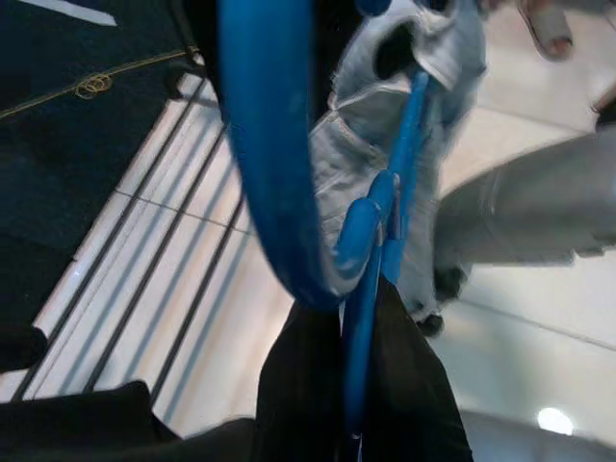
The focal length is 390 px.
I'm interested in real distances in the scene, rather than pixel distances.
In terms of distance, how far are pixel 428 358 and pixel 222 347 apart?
31.50 inches

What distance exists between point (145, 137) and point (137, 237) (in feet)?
0.869

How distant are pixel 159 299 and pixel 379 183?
0.813m

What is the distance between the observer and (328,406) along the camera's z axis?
0.062 meters

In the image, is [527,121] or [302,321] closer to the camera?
[302,321]

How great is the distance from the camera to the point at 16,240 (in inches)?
33.75

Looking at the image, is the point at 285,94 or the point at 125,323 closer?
the point at 285,94

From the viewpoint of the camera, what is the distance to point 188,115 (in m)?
1.007

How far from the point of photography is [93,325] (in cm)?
80.1

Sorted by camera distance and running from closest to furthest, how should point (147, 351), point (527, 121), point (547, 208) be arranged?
point (547, 208), point (147, 351), point (527, 121)

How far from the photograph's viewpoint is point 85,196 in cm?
90.3

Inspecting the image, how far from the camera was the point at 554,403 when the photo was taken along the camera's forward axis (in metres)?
0.763

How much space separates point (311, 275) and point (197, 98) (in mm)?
1061

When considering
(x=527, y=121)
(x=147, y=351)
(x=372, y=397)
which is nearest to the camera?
(x=372, y=397)

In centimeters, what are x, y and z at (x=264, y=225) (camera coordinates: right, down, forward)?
(-0.8, -0.1, 6.7)

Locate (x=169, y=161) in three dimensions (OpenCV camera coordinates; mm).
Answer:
(-351, -174, 964)

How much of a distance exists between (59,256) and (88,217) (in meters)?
0.104

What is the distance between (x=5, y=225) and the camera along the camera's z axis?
34.20 inches

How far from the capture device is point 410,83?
18.0 centimetres

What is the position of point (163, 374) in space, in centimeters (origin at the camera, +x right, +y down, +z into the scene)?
(-29.1, 28.1, 76.3)

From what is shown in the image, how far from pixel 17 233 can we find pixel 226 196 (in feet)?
1.513

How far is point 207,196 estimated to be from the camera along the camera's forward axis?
934 mm

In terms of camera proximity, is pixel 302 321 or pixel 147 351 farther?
pixel 147 351
